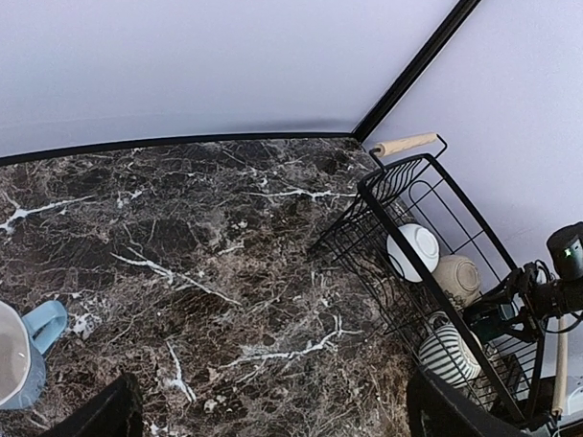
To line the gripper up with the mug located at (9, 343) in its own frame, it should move 0.250 m to the left and 0.116 m down.
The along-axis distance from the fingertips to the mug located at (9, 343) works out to 0.097 m.
